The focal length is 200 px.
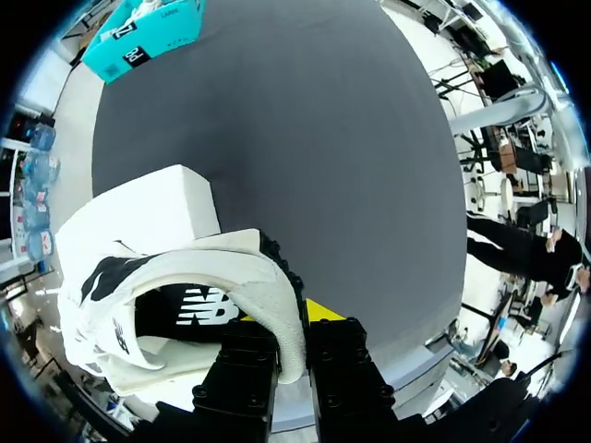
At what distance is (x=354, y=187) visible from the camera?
360 mm

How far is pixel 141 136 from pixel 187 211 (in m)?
0.28

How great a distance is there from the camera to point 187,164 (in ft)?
0.99

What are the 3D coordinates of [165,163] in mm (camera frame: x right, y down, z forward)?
(-238, -116, 292)

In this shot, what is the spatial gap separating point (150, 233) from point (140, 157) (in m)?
0.23

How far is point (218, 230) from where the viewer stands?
0.30 meters

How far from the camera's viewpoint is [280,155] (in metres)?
0.33

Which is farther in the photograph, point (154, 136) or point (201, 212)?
point (154, 136)

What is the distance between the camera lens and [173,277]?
0.277 feet

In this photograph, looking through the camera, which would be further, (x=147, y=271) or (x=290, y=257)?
(x=290, y=257)

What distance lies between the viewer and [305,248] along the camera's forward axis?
1.160 ft

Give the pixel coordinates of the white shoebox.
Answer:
(157, 198)

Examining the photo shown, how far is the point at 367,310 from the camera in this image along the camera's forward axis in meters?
0.39

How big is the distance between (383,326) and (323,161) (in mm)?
415

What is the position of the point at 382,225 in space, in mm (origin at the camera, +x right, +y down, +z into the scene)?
(186, -1, 379)

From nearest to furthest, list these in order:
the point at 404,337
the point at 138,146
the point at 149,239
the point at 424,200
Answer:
the point at 149,239 < the point at 138,146 < the point at 424,200 < the point at 404,337

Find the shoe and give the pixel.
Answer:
(185, 281)

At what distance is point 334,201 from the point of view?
1.166ft

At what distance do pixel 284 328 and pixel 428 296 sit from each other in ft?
1.78
